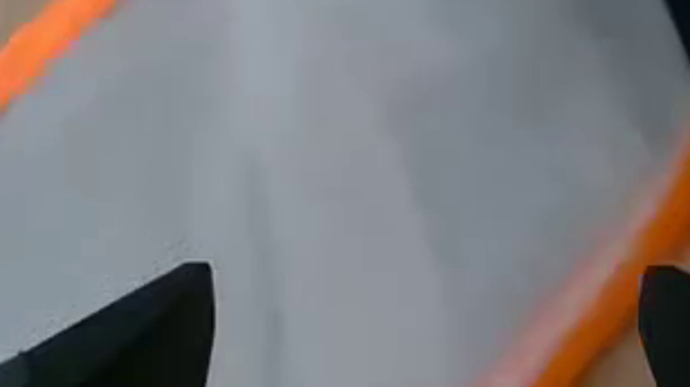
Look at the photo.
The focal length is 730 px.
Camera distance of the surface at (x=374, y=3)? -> 23.2 centimetres
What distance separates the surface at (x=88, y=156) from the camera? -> 26.2 centimetres
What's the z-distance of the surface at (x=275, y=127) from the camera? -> 23.1 centimetres
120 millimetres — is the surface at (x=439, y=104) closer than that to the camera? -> no
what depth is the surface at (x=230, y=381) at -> 20.3 centimetres
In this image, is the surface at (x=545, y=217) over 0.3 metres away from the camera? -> no
